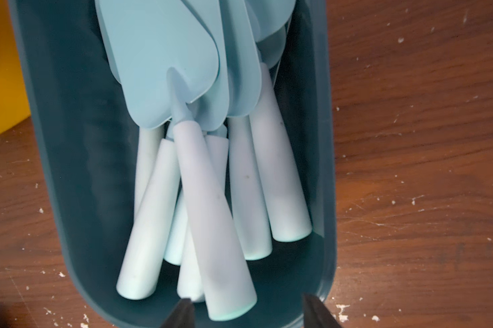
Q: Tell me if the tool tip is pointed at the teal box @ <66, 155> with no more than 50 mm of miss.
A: no
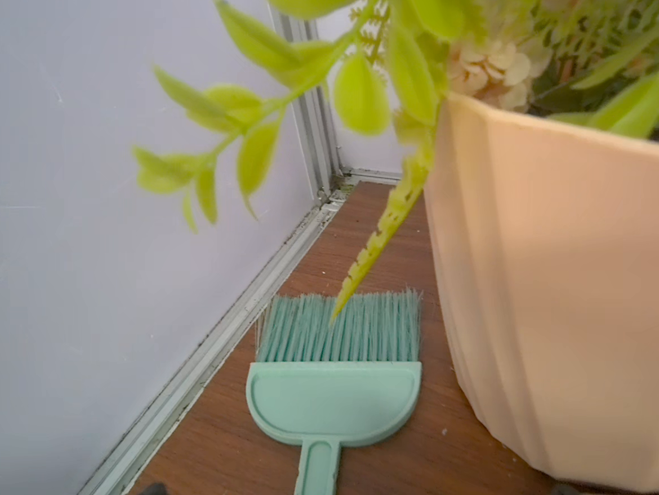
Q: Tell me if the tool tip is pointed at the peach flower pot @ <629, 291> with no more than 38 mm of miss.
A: no
